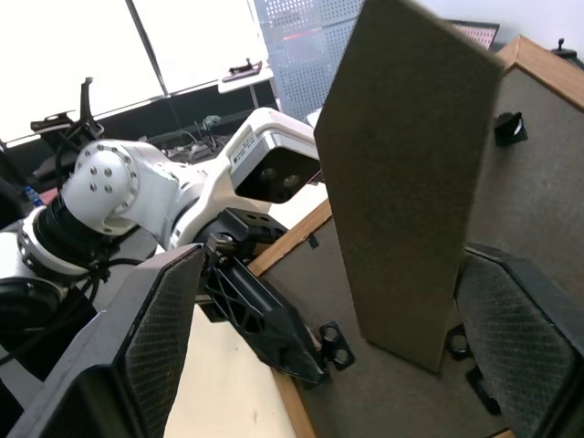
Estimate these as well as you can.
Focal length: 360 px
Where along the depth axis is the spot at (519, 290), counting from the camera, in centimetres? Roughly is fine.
7
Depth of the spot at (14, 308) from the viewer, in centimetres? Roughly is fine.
28
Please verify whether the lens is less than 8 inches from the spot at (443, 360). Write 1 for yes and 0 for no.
1
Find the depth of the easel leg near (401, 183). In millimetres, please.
88
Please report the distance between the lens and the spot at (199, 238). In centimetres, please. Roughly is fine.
20
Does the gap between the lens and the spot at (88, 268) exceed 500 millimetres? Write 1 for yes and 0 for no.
0
